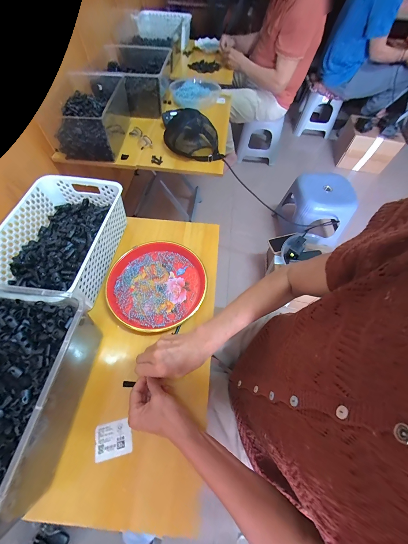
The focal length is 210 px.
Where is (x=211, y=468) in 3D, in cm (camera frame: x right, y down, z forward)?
(1.1, 26.7, 28.3)

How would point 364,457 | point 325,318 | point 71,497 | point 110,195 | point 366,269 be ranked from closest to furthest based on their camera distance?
point 364,457
point 366,269
point 325,318
point 71,497
point 110,195

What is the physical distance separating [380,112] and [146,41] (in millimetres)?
1752

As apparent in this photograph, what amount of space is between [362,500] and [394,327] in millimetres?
137

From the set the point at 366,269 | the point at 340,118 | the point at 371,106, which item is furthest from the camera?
the point at 340,118

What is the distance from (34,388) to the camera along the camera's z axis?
0.313 m

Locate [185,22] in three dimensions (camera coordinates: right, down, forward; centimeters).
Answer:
(-10.6, -140.9, 117.6)

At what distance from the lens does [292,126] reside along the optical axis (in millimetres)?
1816

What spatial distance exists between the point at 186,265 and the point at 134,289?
135mm

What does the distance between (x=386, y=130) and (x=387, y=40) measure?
0.616 meters

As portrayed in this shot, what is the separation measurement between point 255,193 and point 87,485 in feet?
6.419

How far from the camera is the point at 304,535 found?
0.811 feet

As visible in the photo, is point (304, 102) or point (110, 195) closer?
point (110, 195)

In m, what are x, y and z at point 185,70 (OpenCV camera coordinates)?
(-0.118, -1.280, 1.327)

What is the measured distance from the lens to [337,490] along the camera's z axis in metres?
0.180

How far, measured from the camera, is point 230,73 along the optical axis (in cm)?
109.9

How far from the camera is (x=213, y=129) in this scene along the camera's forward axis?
71.5 centimetres

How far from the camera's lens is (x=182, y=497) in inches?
13.01

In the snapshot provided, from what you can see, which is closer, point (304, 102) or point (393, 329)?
point (393, 329)

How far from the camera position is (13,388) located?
1.060 feet

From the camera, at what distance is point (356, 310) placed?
8.67 inches

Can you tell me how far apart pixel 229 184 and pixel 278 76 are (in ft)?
1.977

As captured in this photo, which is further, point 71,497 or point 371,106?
point 371,106
